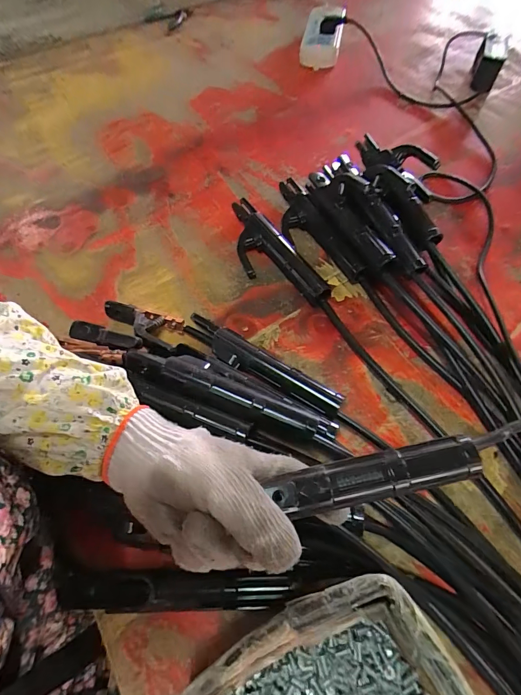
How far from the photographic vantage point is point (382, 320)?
0.426m

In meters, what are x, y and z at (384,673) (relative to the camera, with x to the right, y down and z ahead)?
(0.089, 0.234, 0.253)

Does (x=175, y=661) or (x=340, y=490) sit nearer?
(x=340, y=490)

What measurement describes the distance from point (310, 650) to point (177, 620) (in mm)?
110

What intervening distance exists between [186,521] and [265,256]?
13.80 inches

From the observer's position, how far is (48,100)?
68.3 cm

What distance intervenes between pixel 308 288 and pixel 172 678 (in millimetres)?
381

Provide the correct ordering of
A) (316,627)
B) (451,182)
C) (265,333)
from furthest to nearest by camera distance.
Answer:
1. (451,182)
2. (265,333)
3. (316,627)

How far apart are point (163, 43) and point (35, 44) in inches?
10.77

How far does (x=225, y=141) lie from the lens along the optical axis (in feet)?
1.945

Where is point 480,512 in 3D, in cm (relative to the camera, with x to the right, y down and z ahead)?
(20.1, 15.1, 32.2)

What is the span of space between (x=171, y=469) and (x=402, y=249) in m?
0.345

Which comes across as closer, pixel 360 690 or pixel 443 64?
pixel 360 690

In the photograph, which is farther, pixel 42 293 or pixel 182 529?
pixel 42 293

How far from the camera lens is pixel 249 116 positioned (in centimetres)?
67.0

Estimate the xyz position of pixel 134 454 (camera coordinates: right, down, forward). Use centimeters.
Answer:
(-8.6, 7.3, 24.0)

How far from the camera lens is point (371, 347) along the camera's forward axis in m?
0.406

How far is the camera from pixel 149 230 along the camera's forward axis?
50.5 centimetres

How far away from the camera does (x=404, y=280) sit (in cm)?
41.9

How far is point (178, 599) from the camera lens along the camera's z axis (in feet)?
0.912

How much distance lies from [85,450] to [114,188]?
0.447m

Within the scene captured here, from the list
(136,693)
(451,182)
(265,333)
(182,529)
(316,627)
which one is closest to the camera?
(182,529)

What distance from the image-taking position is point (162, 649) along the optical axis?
282 millimetres
